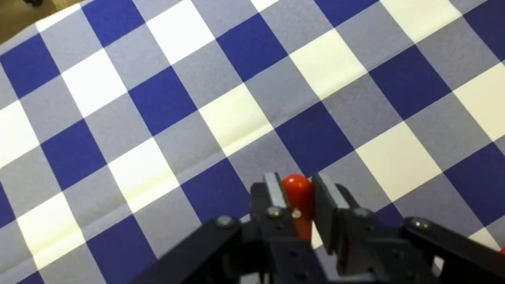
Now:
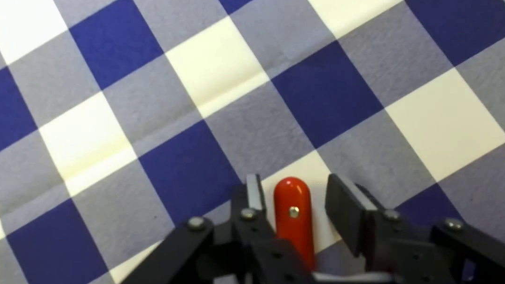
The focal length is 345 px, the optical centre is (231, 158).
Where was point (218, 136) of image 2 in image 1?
[237, 169]
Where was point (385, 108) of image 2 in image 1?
[355, 150]
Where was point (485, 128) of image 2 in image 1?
[425, 164]
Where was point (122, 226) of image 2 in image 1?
[169, 234]
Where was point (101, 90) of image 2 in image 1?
[152, 136]
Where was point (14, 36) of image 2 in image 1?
[88, 96]
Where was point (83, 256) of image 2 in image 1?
[142, 256]
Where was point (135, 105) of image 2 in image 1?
[177, 147]
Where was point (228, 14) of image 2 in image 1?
[243, 82]
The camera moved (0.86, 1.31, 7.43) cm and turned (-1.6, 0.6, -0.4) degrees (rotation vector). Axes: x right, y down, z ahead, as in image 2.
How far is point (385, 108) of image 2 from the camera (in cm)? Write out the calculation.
In image 1: (355, 150)
Lens distortion: small
Without the rotation = (355, 150) rotated by (1.6, -0.6, 0.4) degrees = (351, 141)
Shift in x = 351 - 385 = -34 px
Pixels from centre = 351 - 231 = 120 px
Depth = (focal length × move right - pixels from centre × move ahead) / shift = (345 × 0.86 - 120 × 7.43) / (-34) = (296.7 - 891.6) / (-34) = -594.9 / (-34) = 17.5 cm
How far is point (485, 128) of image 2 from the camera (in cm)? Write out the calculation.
In image 1: (425, 164)
Lens distortion: small
Without the rotation = (425, 164) rotated by (1.6, -0.6, 0.4) degrees = (420, 156)
Shift in x = 420 - 485 = -65 px
Pixels from centre = 420 - 231 = 189 px
Depth = (focal length × move right - pixels from centre × move ahead) / shift = (345 × 0.86 - 189 × 7.43) / (-65) = (296.7 - 1404.27) / (-65) = -1107.57 / (-65) = 17.0 cm
